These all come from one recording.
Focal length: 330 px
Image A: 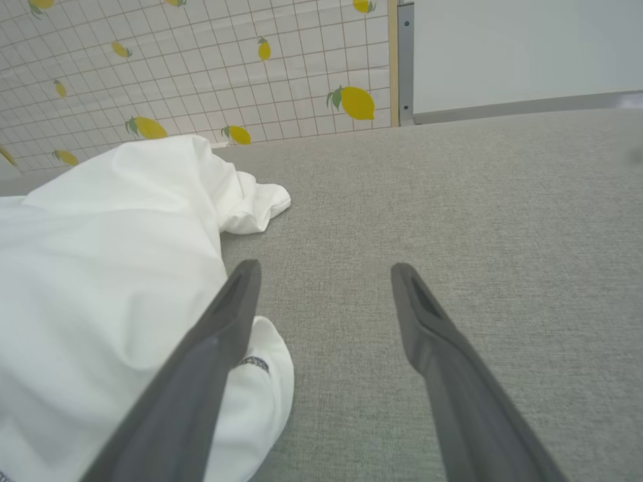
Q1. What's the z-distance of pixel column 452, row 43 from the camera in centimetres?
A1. 84.1 cm

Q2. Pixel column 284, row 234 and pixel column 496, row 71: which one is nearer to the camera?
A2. Pixel column 284, row 234

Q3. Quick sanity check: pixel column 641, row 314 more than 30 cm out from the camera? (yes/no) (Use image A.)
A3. No

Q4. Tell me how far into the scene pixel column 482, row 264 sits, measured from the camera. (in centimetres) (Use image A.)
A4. 20.6 cm

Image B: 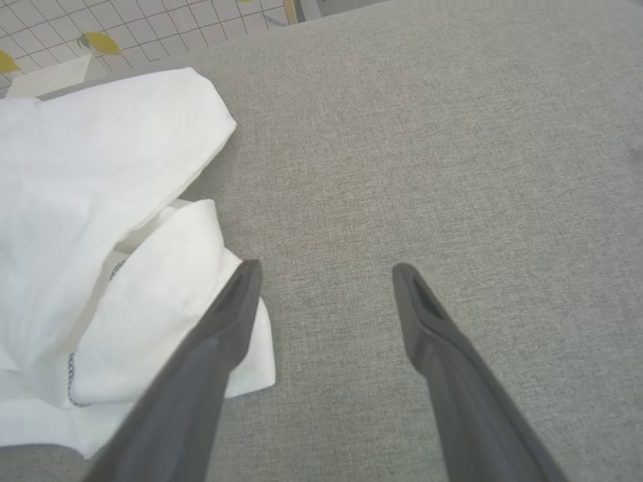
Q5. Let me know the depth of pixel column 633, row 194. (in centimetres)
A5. 18.2 cm

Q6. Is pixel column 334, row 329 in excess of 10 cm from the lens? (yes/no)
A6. Yes

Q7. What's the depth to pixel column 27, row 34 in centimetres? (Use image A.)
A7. 74.8 cm

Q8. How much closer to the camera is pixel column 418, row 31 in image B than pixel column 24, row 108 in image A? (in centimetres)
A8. 62.5 cm

